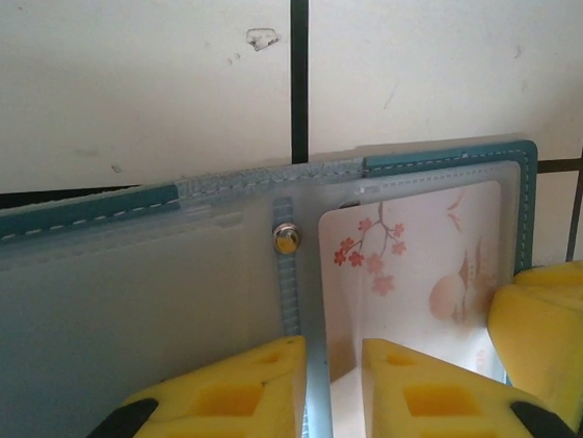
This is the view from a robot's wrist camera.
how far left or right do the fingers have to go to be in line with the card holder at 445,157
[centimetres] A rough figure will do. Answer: 3 cm to the right.
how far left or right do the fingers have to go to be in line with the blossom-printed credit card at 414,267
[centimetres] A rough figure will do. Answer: 2 cm to the right.
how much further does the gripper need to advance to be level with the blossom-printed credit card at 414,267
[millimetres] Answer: Approximately 23 mm.
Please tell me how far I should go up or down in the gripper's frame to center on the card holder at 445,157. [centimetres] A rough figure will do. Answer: 4 cm up.
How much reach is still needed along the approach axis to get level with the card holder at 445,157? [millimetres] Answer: Approximately 34 mm.
